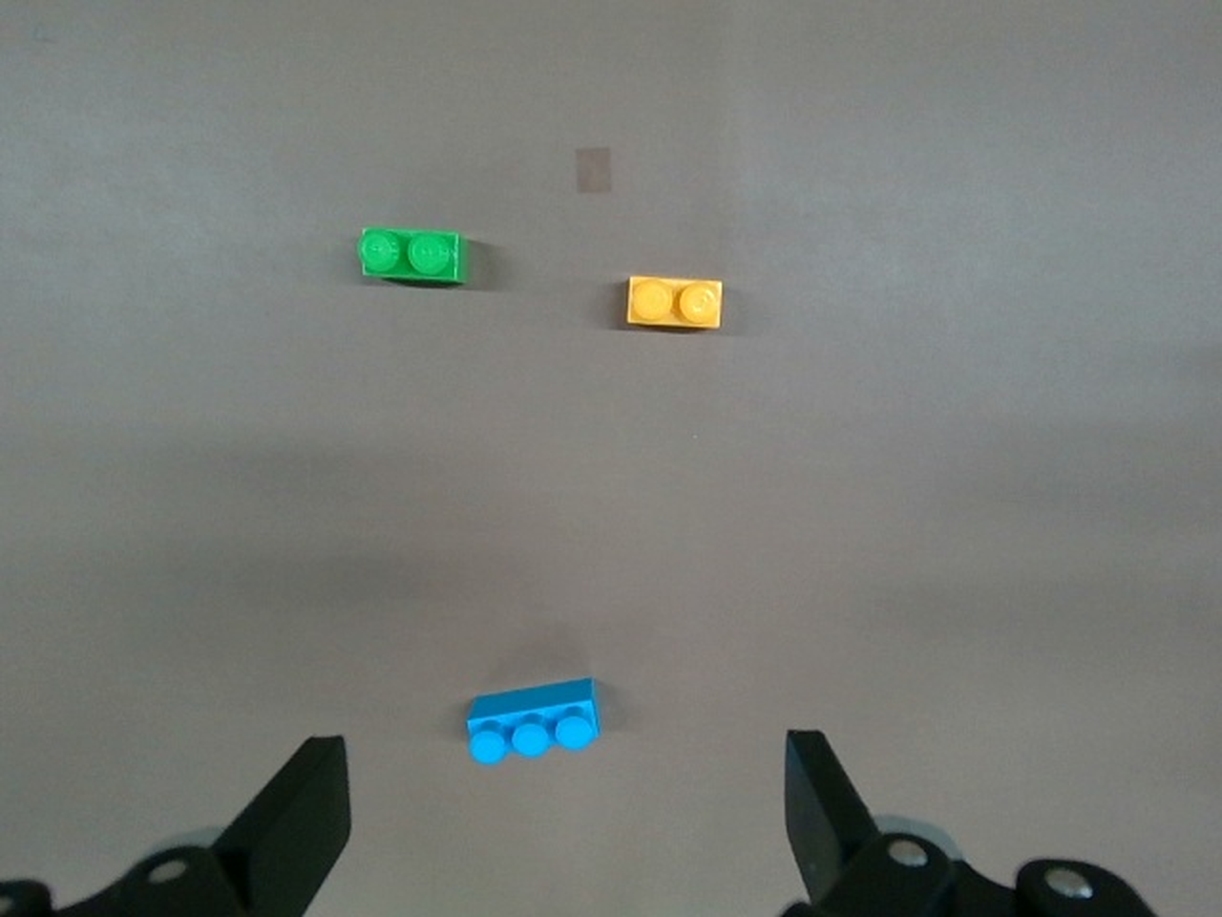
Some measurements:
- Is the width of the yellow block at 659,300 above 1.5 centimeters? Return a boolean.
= True
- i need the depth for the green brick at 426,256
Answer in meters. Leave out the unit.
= 0.478
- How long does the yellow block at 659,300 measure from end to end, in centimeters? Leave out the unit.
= 6.1
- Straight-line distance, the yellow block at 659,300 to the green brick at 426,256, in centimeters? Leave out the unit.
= 15.4
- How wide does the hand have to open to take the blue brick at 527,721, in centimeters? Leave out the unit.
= 5.3
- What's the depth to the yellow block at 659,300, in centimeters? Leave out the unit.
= 49.0
